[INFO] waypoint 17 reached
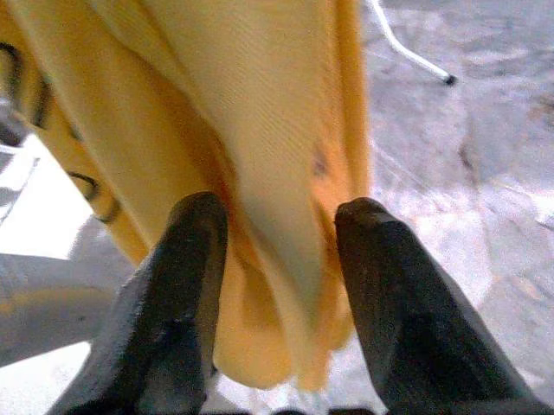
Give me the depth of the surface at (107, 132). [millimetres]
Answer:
92
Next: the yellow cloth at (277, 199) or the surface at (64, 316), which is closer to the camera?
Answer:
yellow cloth at (277, 199)
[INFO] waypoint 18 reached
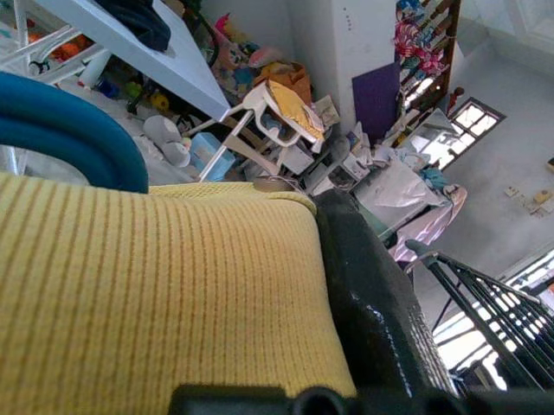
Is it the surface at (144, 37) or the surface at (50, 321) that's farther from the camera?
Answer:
surface at (144, 37)
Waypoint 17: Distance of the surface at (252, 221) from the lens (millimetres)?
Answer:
95
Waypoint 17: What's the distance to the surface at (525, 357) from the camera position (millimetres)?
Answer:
661
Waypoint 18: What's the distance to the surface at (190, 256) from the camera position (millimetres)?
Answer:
64
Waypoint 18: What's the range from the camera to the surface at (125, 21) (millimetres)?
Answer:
723
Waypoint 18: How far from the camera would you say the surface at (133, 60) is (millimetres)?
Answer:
728
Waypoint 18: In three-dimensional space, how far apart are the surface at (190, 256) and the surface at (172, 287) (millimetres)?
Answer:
6
